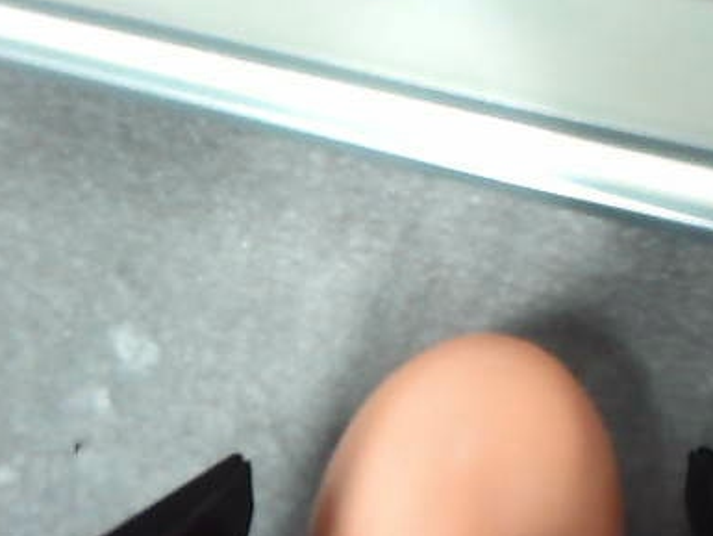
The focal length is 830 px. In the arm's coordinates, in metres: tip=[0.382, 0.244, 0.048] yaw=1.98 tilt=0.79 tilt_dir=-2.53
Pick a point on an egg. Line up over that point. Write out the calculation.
Egg: pixel (465, 531)
Spot straight below the gripper: (475, 478)
Offset right in the picture ≈ 0.002 m
Offset up in the picture ≈ -0.010 m
Picture right, in the arm's axes = (cos(yaw), sin(yaw)) = (cos(1.98), sin(1.98)) = (-0.398, 0.917)
Picture up, in the arm's axes = (-sin(yaw), cos(yaw)) = (-0.917, -0.398)
Move = offset right · picture right + offset up · picture up = 0.002 · (-0.398, 0.917) + (-0.010) · (-0.917, -0.398) = (0.008, 0.006) m
New position = tip + move = (0.382, 0.244) + (0.008, 0.006) = (0.390, 0.250) m
Length of the move = √(0.008² + 0.006²) = 0.010 m
Lined up to begin with (within 0.02 m)? 0.010 < 0.02, so yes
